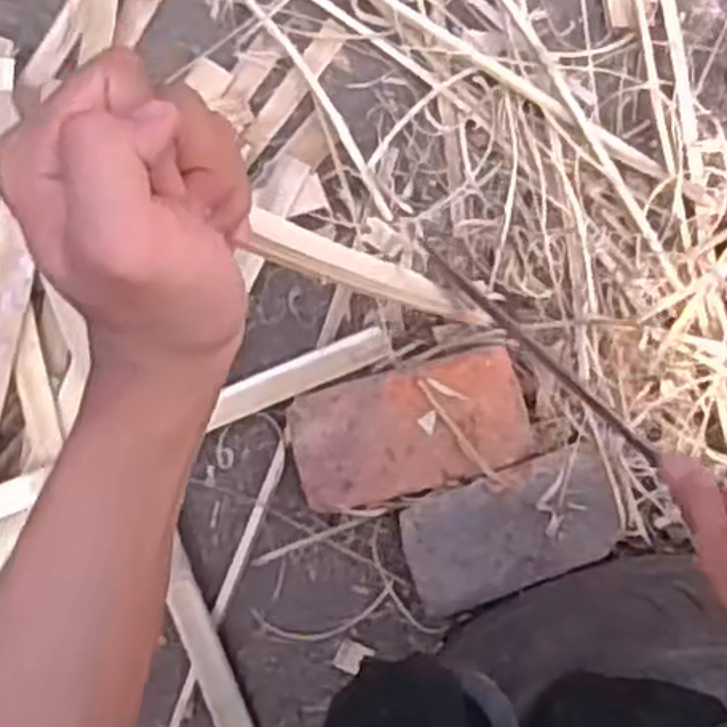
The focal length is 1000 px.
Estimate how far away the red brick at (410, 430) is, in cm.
74.8
